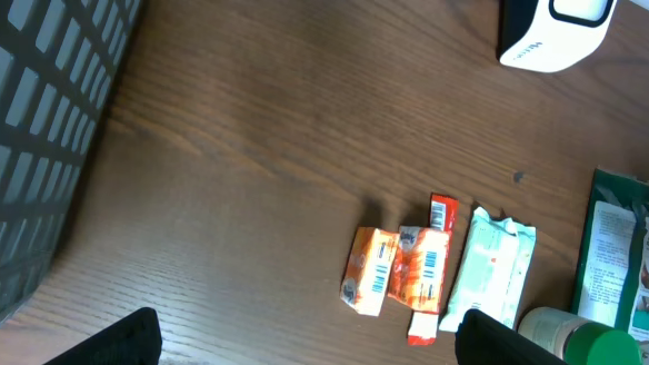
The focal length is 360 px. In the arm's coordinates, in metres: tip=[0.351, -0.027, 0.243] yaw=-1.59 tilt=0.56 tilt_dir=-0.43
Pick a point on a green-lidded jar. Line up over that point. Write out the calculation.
Green-lidded jar: at (596, 348)
Spot straight below the gripper: (239, 249)
Offset right in the picture ≈ 0.318 m
Offset up in the picture ≈ -0.087 m
Picture right, in the arm's axes = (cos(yaw), sin(yaw)) = (cos(-1.59), sin(-1.59)) = (-0.019, -1.000)
Picture up, in the arm's axes = (-sin(yaw), cos(yaw)) = (1.000, -0.019)
Move = offset right * picture right + offset up * picture up = 0.318 * (-0.019, -1.000) + (-0.087) * (1.000, -0.019) = (-0.093, -0.316) m
New position = tip + move = (0.351, -0.027) + (-0.093, -0.316) = (0.258, -0.343) m
Distance to move = sqrt((-0.093)^2 + (-0.316)^2) = 0.329 m
Already lined up (within 0.02 m)? 0.329 >= 0.02, so no
